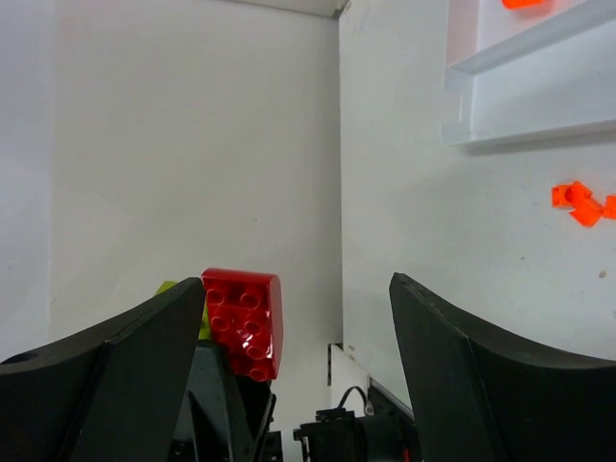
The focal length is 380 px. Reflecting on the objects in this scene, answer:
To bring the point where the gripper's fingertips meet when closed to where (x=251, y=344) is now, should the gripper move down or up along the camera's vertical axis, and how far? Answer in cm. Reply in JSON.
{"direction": "down", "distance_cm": 3.2}

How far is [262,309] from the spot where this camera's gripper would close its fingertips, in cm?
2.9

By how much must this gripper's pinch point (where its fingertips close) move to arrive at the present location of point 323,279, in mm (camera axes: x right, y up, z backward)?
(36, -82, -698)

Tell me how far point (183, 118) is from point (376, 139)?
397 millimetres

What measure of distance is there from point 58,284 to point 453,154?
70.4 cm

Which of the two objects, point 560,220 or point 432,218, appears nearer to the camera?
point 560,220

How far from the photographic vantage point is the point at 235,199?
31.09 inches

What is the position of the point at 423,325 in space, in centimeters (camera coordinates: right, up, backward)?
(3.1, -2.6, -10.5)

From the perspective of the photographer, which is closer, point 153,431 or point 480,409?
point 480,409

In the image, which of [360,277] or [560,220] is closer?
[560,220]

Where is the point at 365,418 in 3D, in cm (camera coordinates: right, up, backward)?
(7.8, -25.9, -53.0)

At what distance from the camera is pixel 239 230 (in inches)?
31.18

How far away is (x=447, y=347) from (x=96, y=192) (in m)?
0.768

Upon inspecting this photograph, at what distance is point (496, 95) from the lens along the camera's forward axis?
1.169ft

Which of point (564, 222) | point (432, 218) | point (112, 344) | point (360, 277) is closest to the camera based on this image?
point (112, 344)

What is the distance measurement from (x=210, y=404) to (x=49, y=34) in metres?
0.798

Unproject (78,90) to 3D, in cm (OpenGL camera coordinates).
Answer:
(-43.3, 26.7, -70.3)

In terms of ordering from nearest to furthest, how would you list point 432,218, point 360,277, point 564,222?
point 564,222, point 432,218, point 360,277

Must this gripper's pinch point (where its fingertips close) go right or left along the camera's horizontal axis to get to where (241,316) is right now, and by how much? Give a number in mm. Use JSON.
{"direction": "left", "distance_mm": 26}

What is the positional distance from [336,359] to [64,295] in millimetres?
545

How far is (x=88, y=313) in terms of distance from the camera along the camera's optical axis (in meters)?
0.708

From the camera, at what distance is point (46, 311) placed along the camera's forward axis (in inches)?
27.12

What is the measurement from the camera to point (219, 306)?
0.562ft

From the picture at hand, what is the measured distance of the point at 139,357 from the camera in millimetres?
93

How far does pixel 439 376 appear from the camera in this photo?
9.3 cm

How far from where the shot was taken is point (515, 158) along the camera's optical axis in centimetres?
33.8

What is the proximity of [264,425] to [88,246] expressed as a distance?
0.616 m
